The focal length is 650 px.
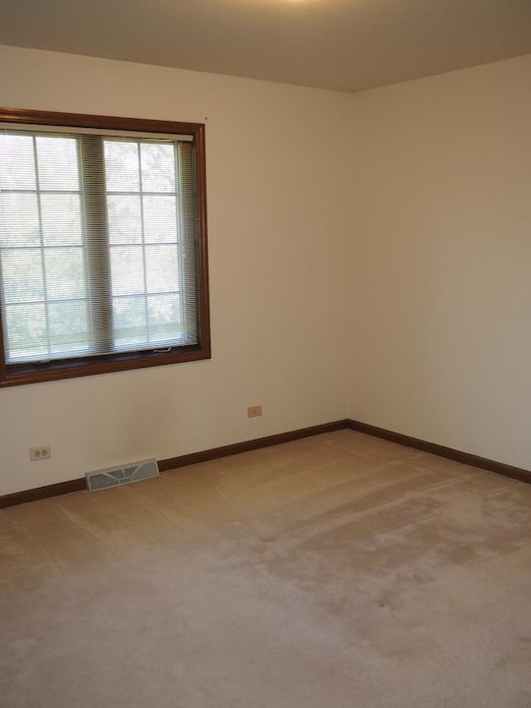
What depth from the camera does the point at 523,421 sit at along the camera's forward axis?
165 inches

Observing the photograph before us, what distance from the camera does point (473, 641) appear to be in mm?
2595

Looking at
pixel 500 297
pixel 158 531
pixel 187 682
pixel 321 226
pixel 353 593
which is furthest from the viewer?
pixel 321 226

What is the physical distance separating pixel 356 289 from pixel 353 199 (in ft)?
2.31

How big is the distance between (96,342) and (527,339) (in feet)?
8.88

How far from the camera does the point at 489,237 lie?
425 centimetres

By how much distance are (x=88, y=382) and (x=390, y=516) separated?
2.01m

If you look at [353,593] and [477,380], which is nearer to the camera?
[353,593]

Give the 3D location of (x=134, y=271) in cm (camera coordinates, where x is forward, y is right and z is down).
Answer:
(424, -86, -53)

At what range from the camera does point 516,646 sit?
2.57 m

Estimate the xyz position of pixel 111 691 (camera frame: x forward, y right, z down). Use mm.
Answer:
(2301, -554, 1217)

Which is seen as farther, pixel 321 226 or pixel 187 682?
pixel 321 226

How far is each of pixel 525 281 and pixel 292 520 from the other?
205 cm

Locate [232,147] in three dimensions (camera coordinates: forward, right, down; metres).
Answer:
(4.47, -0.23, -1.41)

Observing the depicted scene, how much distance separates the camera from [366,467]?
14.8 ft

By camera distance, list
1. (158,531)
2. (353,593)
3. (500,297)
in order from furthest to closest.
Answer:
(500,297) > (158,531) > (353,593)

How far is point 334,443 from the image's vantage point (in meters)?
5.02

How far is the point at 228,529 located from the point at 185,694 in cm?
132

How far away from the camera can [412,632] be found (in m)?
2.65

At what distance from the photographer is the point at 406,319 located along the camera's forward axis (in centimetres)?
486

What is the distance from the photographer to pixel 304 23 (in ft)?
10.5

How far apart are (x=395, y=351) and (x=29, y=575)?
9.99ft
